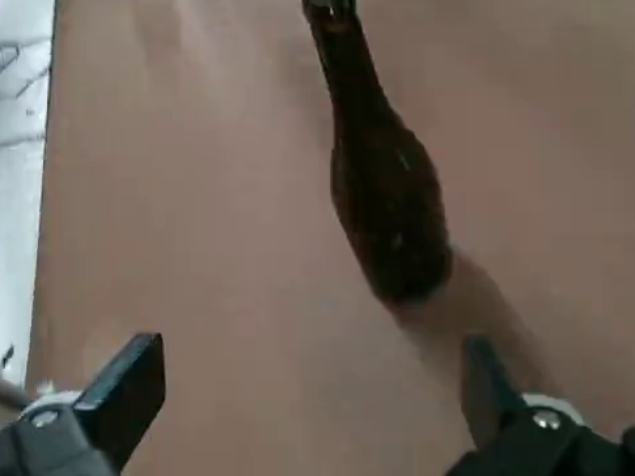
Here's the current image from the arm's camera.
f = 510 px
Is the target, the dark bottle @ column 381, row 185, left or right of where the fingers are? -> right
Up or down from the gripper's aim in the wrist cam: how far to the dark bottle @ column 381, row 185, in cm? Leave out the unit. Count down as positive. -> -1.9
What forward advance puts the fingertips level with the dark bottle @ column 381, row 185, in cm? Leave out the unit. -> 20.7
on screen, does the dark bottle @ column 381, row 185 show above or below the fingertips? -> above
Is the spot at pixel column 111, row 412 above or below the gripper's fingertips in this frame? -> below
